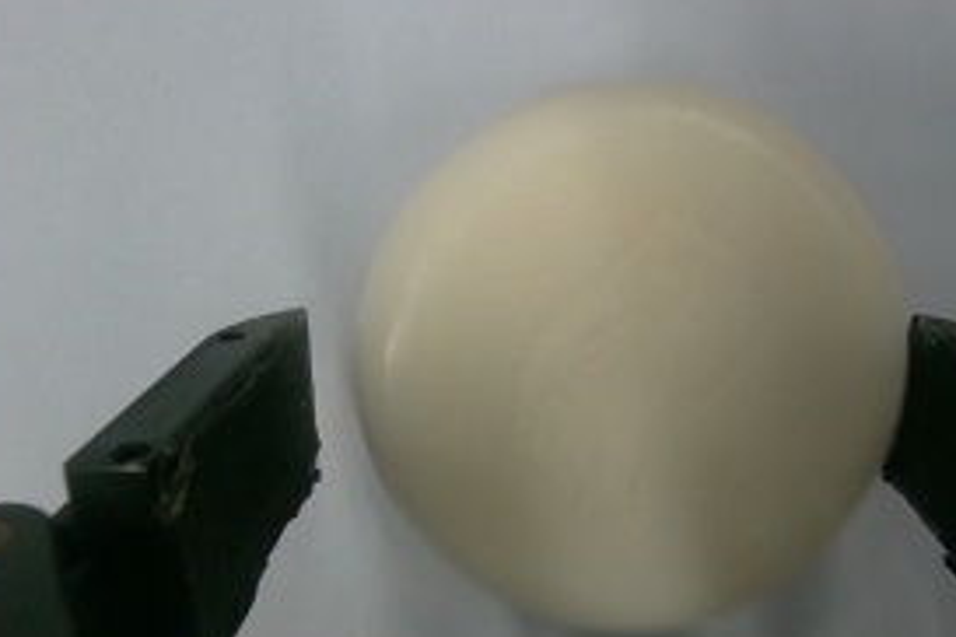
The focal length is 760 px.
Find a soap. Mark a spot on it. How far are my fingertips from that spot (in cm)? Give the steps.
Where the fingertips would meet: at (584, 365), depth ≈ 11.2 cm
Soap: at (632, 327), depth ≈ 8.2 cm
Forward = object depth - fingertip depth = 8.2 - 11.2 = -3.0 cm
Right of the fingertips ≈ 0.3 cm
Down from the fingertips ≈ -0.6 cm
Straight-line distance = √(forward² + right² + down²) = √((-3.0)² + 0.3² + (-0.6)²) = 3.1 cm
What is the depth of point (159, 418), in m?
0.07
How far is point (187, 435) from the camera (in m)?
0.07
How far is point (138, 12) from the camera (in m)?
0.12
